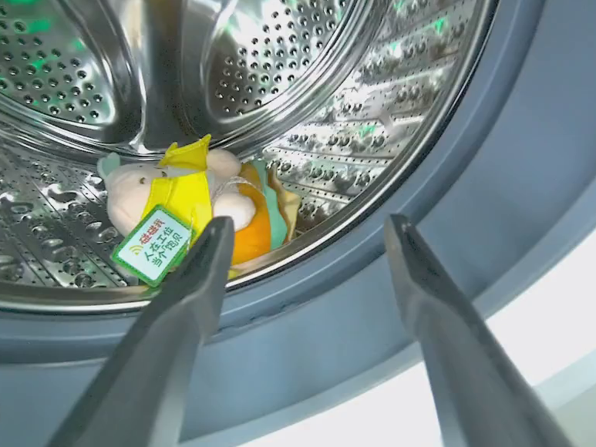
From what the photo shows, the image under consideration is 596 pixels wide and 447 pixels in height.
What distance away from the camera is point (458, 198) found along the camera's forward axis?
0.183m

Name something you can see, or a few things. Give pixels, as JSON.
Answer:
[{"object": "peach-pink doll", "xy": [157, 194]}, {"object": "orange hot-dog bun", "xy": [261, 217]}, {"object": "grey gasket", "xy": [522, 129]}]

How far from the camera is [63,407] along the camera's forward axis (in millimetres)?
170

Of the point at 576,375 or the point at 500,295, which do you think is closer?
the point at 500,295

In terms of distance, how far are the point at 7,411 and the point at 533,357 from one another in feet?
0.836

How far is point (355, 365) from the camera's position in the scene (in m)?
0.184

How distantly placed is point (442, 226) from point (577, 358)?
11.1cm

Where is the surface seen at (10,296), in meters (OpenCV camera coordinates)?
(-0.143, 0.036, 0.192)

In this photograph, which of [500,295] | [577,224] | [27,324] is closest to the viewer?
[577,224]

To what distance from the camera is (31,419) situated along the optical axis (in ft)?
0.529

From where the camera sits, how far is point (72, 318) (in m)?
0.198

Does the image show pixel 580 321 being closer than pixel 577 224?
No

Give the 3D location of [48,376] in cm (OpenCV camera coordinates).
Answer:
(-11.3, 7.0, 17.6)

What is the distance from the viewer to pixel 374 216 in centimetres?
22.5

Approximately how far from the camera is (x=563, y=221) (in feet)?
0.446

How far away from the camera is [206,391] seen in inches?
7.49

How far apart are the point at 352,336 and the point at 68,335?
0.141 metres

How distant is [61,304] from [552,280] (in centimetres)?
23.5
